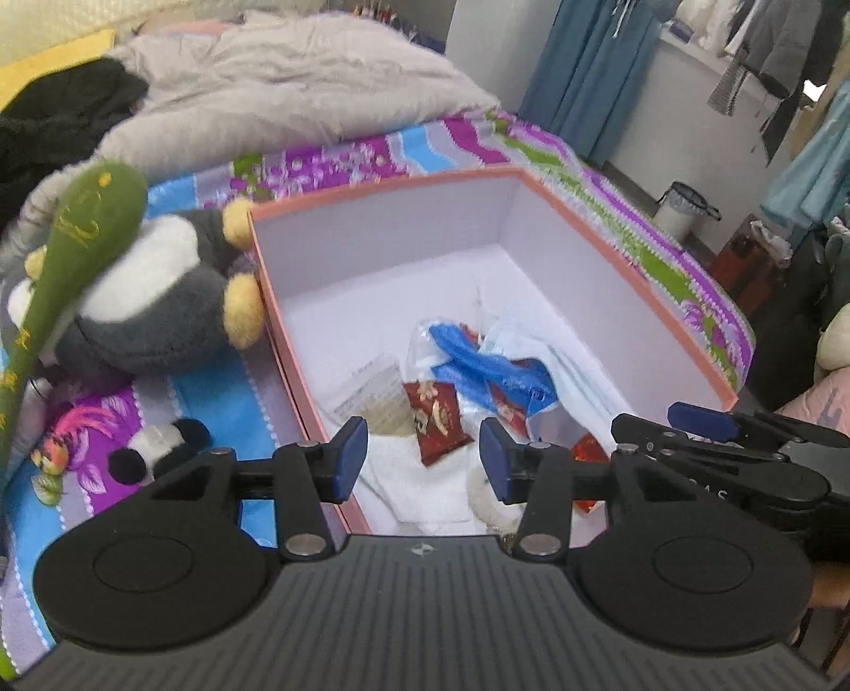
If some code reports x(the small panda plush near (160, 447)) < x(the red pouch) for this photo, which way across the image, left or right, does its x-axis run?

Right

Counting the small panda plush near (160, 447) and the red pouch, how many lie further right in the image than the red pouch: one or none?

None

